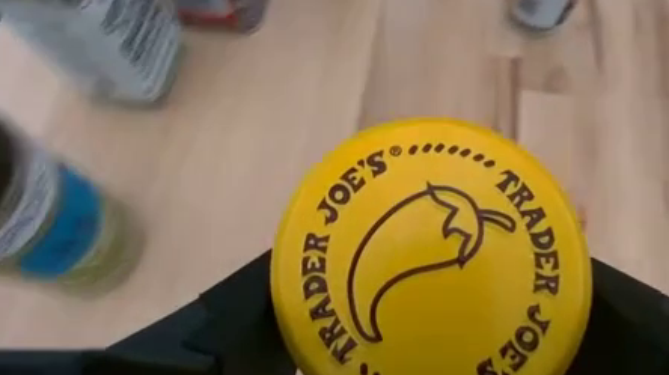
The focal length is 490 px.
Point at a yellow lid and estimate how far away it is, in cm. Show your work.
Position in the image: (431, 267)
Endpoints: (271, 278), (591, 278)
Span in the image = 591 - 271 = 320 px
True span ≈ 4.7 cm
Depth = focal length · true span / span in the image = 490 · 4.7 / 320 = 7.2 cm
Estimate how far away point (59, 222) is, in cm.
15.6
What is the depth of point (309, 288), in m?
0.07
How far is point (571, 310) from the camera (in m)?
0.07
